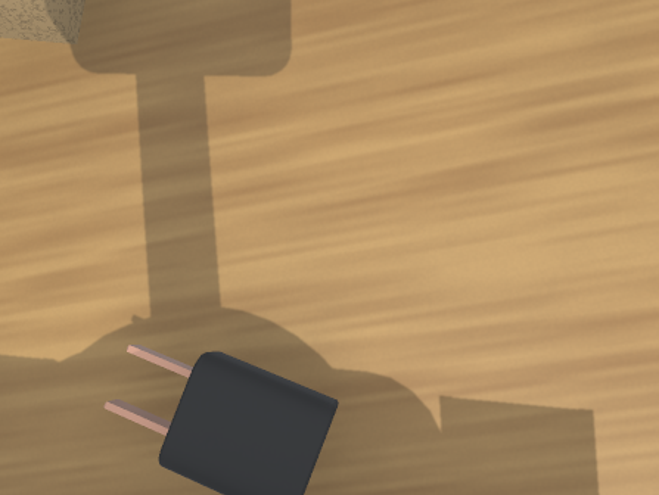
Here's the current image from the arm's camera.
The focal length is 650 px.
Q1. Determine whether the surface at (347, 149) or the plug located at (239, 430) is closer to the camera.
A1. the plug located at (239, 430)

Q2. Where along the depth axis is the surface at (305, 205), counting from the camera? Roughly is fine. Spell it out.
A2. fifteen centimetres

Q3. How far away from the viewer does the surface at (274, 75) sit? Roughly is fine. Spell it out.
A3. fifteen centimetres

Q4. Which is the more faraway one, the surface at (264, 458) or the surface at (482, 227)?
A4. the surface at (482, 227)

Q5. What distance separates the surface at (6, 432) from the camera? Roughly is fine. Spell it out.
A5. fourteen centimetres

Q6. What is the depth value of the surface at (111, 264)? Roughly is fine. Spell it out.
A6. fifteen centimetres

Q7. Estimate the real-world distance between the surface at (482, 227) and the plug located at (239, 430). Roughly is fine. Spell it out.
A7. seven centimetres

